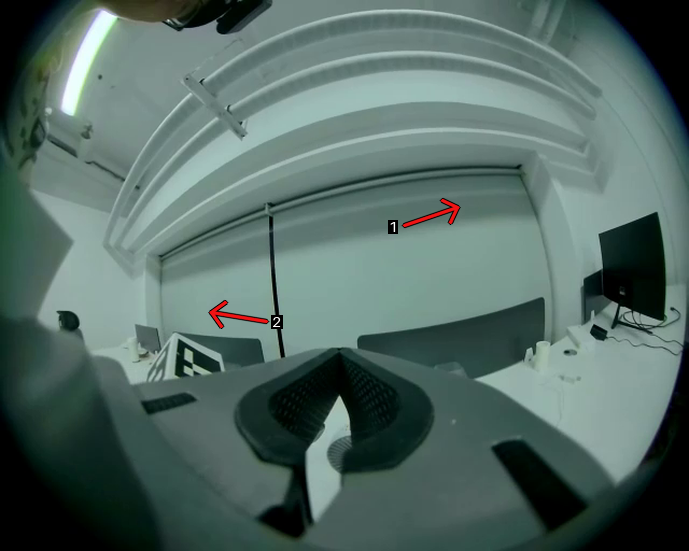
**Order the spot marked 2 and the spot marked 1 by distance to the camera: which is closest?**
the spot marked 1

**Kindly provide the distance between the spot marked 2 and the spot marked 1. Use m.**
1.796 meters

